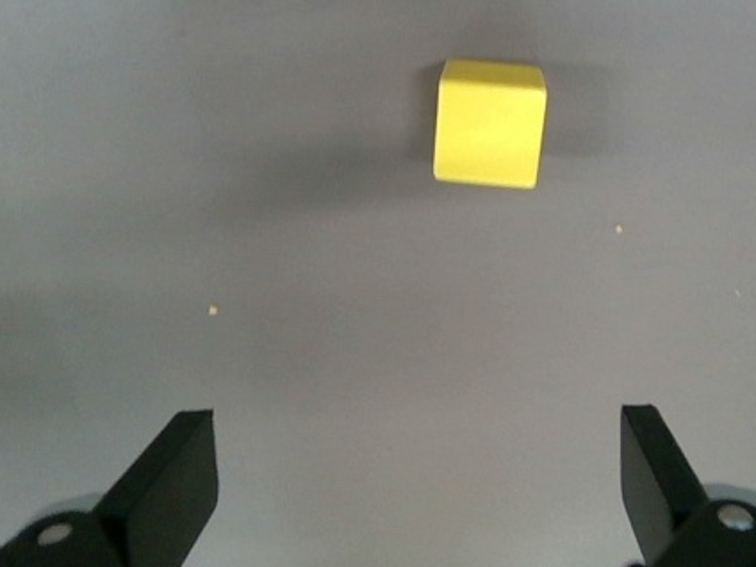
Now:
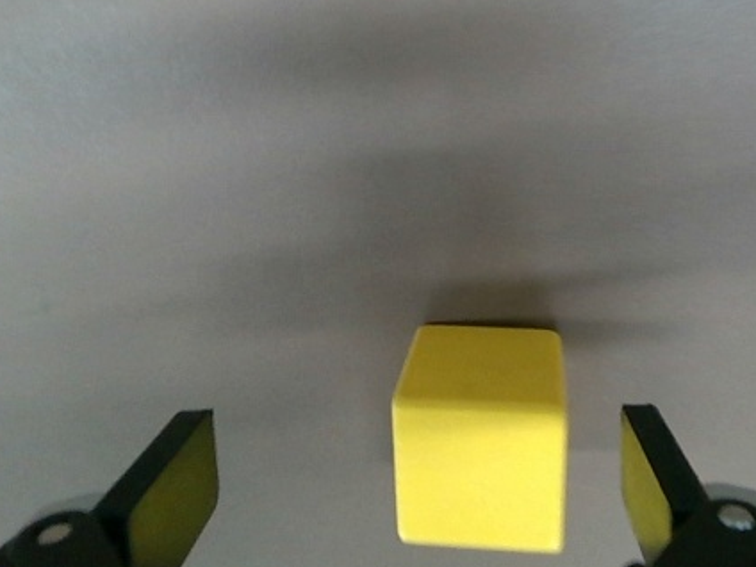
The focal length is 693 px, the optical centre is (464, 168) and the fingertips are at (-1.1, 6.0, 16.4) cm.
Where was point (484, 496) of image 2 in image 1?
[491, 147]
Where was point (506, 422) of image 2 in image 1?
[510, 97]
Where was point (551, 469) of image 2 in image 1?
[535, 132]
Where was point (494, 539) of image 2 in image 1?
[496, 177]
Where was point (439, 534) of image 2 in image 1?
[462, 173]
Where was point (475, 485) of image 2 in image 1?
[487, 140]
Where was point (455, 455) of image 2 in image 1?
[476, 118]
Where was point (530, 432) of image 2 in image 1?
[523, 101]
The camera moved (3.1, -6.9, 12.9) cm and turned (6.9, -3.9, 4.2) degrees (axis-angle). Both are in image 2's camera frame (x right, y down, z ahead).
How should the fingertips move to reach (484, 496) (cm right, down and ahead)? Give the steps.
Match in image 1: (491, 147)
Lens distortion: small
Without the rotation = (491, 147) rotated by (-6.9, 3.9, -4.2) degrees = (540, 227)
Disparity in y = 227 - 496 = -269 px
Pixels from centre = 227 - 168 = 59 px
Depth = (focal length × move down - pixels from centre × move ahead) / disparity = (693 × (-6.9) - 59 × 12.9) / (-269) = (-4781.7 - 761.1) / (-269) = -5542.8 / (-269) = 20.6 cm
Right of the camera = (x - centre x) × depth / focal length = (484 - 464) × 20.6 / 693 = 0.6 cm
Down from the camera = (y - centre y) × depth / focal length = (496 - 168) × 20.6 / 693 = 9.8 cm
Offset = (right, down, depth) - fingertips = (0.6, 9.8, 20.6) - (-1.1, 6.0, 16.4) = (1.7, 3.8, 4.2) cm
Is that point where the fingertips would close? no
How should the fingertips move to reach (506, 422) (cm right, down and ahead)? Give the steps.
Match in image 1: (510, 97)
Lens distortion: small
Without the rotation = (510, 97) rotated by (-6.9, 3.9, -4.2) degrees = (555, 176)
Disparity in y = 176 - 422 = -246 px
Pixels from centre = 176 - 168 = 8 px
Depth = (focal length × move down - pixels from centre × move ahead) / disparity = (693 × (-6.9) - 8 × 12.9) / (-246) = (-4781.7 - 103.2) / (-246) = -4884.9 / (-246) = 19.9 cm
Right of the camera = (x - centre x) × depth / focal length = (506 - 464) × 19.9 / 693 = 1.2 cm
Down from the camera = (y - centre y) × depth / focal length = (422 - 168) × 19.9 / 693 = 7.3 cm
Offset = (right, down, depth) - fingertips = (1.2, 7.3, 19.9) - (-1.1, 6.0, 16.4) = (2.3, 1.3, 3.5) cm
Is that point where the fingertips would close? no
